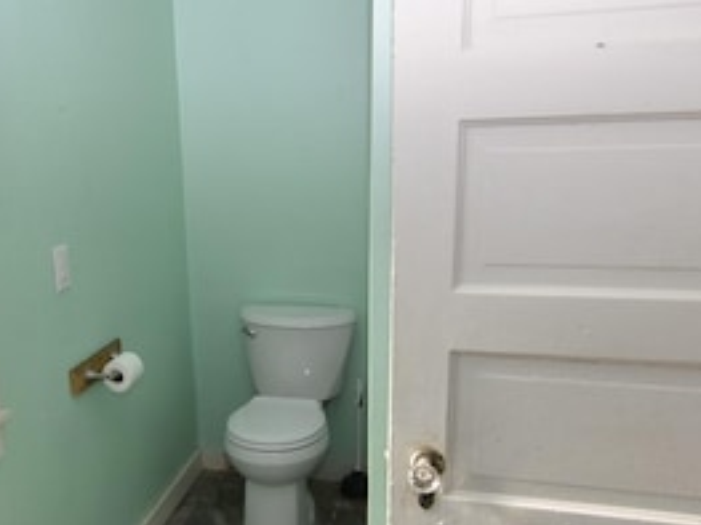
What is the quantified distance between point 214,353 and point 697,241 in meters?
2.13

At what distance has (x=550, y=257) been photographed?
4.00 feet

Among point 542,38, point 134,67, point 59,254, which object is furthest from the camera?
point 134,67

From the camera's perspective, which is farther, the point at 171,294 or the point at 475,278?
the point at 171,294

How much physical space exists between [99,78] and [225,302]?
105cm

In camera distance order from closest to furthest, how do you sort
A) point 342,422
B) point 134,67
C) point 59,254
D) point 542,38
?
point 542,38
point 59,254
point 134,67
point 342,422

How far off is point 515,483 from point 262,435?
129cm

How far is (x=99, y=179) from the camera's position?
7.31 ft

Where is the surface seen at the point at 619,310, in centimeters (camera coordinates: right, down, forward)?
(37, 7, 122)

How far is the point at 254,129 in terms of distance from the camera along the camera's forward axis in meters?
2.83

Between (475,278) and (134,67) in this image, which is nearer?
(475,278)

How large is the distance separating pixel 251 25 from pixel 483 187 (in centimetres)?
178

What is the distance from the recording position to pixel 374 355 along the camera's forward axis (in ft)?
4.82

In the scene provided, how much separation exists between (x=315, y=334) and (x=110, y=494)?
896 mm

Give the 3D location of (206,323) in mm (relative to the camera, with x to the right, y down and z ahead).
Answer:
(-565, 240, 3014)

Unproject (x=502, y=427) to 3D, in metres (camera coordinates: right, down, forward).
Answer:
(0.23, 0.26, 1.29)

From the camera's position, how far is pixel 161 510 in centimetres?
269

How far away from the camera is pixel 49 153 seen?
6.36 feet

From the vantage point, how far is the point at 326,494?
2983 millimetres

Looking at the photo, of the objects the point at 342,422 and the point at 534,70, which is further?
the point at 342,422

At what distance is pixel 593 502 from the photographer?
130cm

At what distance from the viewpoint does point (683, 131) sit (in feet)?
3.84

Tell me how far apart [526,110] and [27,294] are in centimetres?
124
